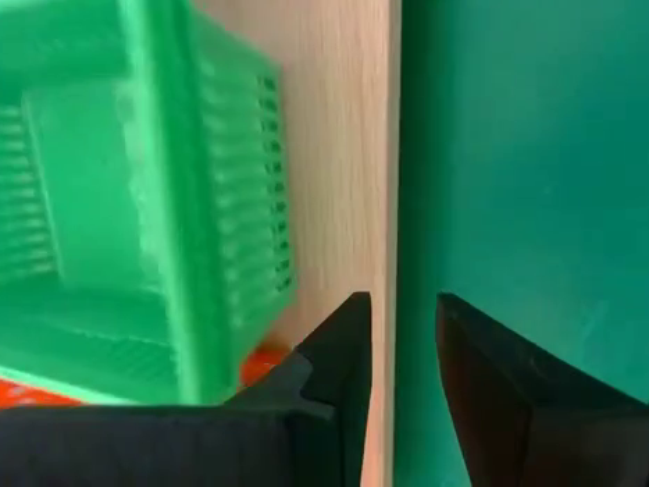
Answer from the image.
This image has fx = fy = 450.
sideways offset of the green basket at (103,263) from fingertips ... left by 5in
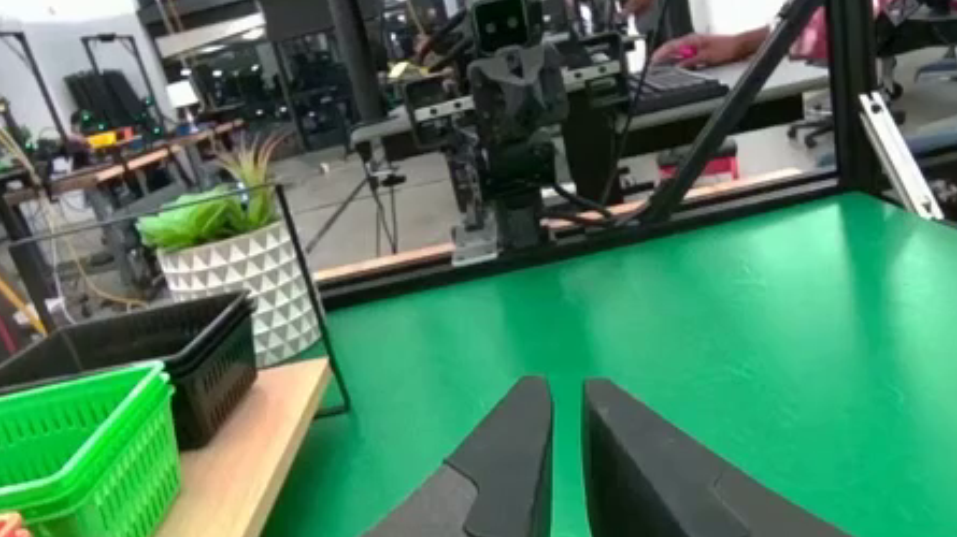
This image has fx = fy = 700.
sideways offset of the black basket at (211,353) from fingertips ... left by 7in
